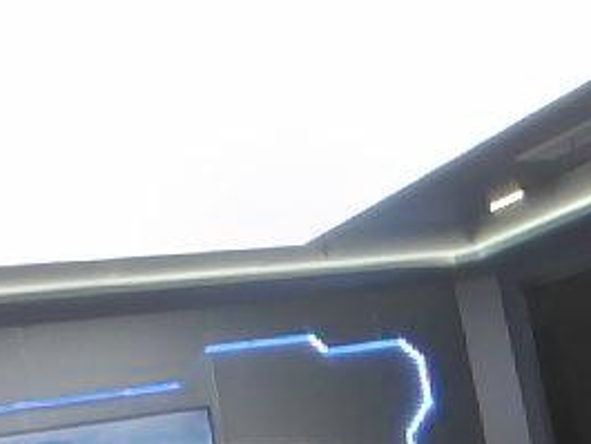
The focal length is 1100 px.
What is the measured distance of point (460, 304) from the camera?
614.7 cm

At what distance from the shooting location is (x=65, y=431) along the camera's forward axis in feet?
16.481

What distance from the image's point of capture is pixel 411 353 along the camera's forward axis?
5803mm

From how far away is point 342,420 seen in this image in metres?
5.525
